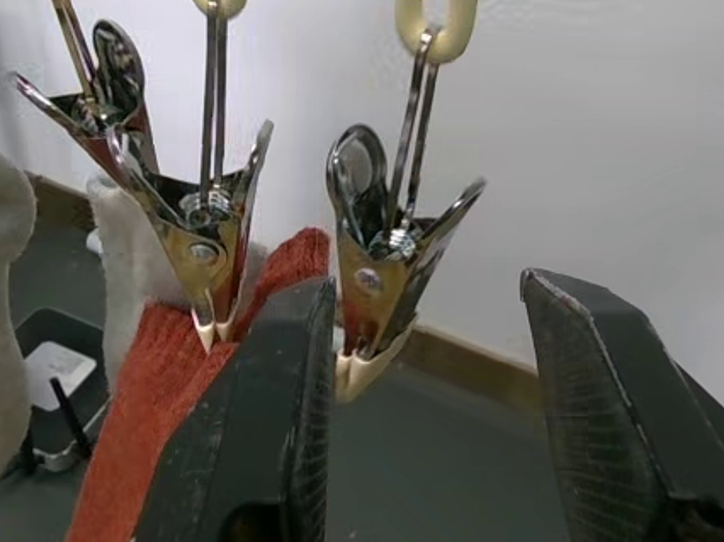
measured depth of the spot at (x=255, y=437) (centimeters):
7
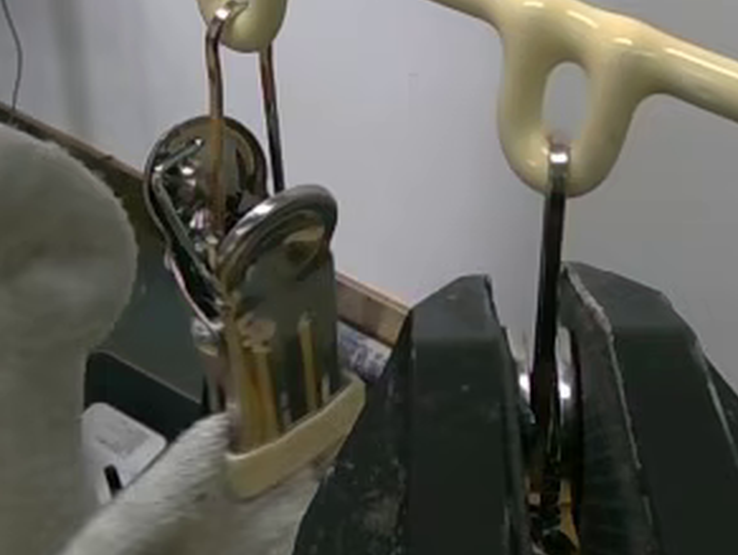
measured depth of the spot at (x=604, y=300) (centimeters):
9
